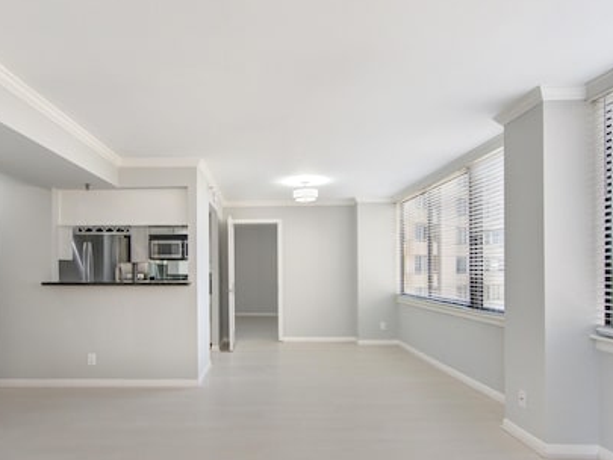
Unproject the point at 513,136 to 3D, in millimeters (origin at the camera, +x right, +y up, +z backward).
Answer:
(1523, 679, -3643)

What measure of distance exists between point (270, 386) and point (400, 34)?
146 inches

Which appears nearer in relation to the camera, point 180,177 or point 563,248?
point 563,248

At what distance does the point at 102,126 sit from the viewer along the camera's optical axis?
367 centimetres

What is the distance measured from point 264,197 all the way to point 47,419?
4.82 metres

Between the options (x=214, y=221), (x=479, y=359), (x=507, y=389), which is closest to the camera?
(x=507, y=389)

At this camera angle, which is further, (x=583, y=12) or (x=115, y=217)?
(x=115, y=217)

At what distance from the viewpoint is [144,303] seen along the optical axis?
4.78 metres

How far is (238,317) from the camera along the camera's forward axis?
11928mm

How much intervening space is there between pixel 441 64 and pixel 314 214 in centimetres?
535

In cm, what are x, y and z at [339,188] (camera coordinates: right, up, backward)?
(46, 59, -685)

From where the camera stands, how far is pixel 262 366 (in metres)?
5.82

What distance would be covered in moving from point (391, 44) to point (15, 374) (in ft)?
15.9

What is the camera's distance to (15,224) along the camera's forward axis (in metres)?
4.66

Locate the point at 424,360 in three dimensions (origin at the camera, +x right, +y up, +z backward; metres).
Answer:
(1.60, -1.82, -6.33)

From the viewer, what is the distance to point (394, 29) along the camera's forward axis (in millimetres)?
2374

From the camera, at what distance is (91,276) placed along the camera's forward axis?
5.04 meters

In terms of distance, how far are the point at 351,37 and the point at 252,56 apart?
548 mm

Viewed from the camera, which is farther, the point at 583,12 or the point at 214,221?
the point at 214,221

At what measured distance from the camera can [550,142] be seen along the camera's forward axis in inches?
129

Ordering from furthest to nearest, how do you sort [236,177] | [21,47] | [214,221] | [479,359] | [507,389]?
[214,221], [236,177], [479,359], [507,389], [21,47]

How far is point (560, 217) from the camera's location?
127 inches

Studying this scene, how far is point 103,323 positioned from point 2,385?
4.22 feet
